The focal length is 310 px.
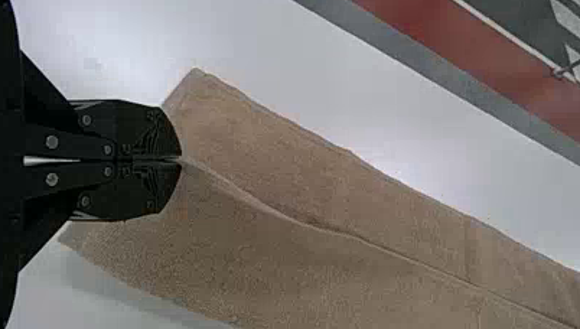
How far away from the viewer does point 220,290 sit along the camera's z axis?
259mm

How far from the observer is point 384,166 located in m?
0.388

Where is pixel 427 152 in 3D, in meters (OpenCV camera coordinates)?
(0.189, -0.017, 0.430)

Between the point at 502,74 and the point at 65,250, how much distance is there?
2.927 m

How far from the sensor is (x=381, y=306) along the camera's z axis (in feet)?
1.017

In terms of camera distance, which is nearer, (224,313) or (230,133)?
(224,313)

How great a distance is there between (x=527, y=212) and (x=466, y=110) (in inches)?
7.00

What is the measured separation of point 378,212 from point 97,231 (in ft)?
0.903

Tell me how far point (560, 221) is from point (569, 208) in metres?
0.046

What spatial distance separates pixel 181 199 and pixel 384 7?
88.59 inches

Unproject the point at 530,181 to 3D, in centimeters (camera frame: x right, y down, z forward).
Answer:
(38.4, 2.6, 50.0)

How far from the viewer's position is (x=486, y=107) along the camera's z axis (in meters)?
2.104

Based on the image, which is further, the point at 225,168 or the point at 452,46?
the point at 452,46

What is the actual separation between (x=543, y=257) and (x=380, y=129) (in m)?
0.293

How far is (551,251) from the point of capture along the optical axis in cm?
45.1

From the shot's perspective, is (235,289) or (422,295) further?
(422,295)

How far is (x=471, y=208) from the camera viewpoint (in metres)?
0.420

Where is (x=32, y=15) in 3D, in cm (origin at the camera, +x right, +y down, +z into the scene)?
(-24.2, -14.0, 28.6)

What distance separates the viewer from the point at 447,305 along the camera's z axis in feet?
1.107

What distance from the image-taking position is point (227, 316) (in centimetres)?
25.4

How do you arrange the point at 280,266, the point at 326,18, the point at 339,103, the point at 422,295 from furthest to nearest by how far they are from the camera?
the point at 326,18 → the point at 339,103 → the point at 422,295 → the point at 280,266

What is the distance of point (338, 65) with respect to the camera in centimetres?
42.8

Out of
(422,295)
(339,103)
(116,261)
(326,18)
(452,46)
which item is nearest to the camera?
(116,261)
